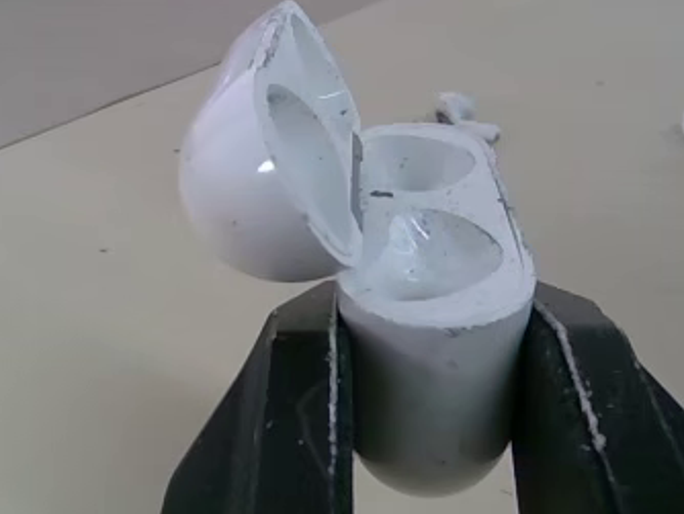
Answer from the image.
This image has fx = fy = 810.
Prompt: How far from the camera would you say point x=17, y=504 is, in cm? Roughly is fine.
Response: Somewhere near 15 cm.

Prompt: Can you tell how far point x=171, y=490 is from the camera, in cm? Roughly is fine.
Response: I'd say 7 cm.

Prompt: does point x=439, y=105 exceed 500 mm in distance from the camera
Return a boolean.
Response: false

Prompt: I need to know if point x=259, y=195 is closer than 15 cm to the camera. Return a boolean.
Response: true

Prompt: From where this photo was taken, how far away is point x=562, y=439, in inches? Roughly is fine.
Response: It's roughly 3 in from the lens.

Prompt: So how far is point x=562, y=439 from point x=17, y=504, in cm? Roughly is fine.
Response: They're about 11 cm apart.

